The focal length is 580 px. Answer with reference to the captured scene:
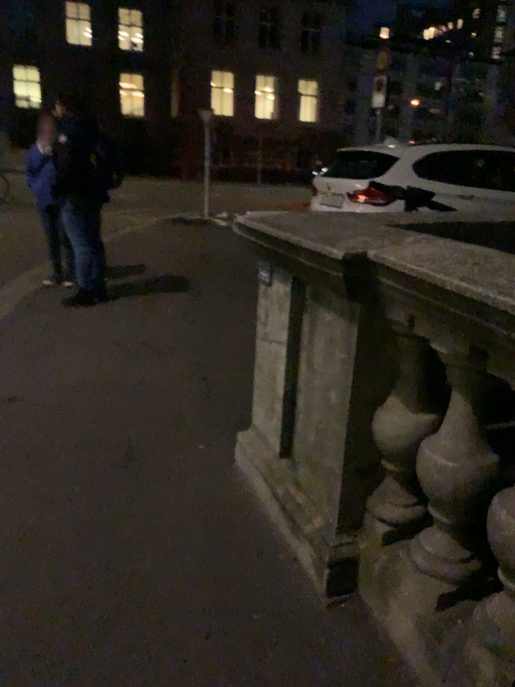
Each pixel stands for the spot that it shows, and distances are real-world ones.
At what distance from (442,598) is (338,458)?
0.43m

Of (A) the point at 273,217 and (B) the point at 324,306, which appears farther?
(A) the point at 273,217

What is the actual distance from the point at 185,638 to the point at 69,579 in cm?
43

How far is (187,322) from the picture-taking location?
4.41m

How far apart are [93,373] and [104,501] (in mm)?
1334

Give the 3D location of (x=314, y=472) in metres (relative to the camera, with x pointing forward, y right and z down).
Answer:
(1.83, 0.18, 0.43)

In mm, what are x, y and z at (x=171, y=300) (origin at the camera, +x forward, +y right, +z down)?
(4965, -732, -305)

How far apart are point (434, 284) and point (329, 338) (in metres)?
0.51

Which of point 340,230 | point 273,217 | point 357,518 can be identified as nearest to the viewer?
point 340,230

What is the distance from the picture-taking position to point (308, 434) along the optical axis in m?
1.85

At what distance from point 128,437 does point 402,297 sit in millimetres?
1651

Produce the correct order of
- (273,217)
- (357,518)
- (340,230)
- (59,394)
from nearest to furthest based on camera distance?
(340,230), (357,518), (273,217), (59,394)

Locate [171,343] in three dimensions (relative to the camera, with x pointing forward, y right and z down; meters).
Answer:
(3.92, -0.58, 0.05)

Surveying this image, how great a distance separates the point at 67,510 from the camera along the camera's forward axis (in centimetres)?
209

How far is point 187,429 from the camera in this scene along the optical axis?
272 cm

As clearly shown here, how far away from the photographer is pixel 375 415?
5.23ft

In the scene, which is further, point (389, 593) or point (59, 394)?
point (59, 394)

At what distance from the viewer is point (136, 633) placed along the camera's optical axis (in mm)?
1590

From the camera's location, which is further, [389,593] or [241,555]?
[241,555]

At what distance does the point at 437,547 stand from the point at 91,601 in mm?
1003

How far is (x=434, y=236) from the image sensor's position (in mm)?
1487

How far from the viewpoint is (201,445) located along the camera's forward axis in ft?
8.47

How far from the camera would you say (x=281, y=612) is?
168cm
